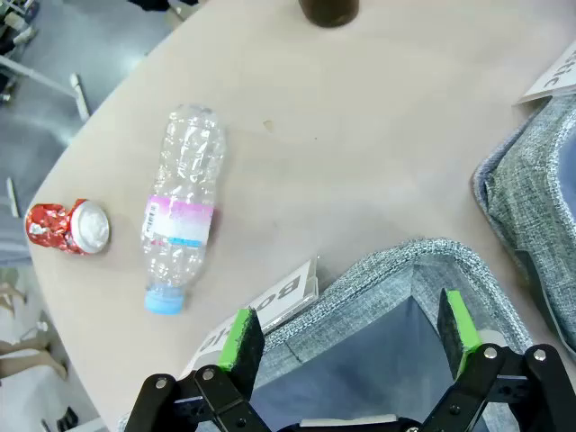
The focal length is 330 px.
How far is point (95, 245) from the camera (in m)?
0.30
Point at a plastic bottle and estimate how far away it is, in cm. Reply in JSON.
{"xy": [181, 202], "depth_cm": 23.6}
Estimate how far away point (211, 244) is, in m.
0.28
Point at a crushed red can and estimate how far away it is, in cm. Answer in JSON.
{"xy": [78, 231], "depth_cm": 27.8}
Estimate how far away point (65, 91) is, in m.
1.65
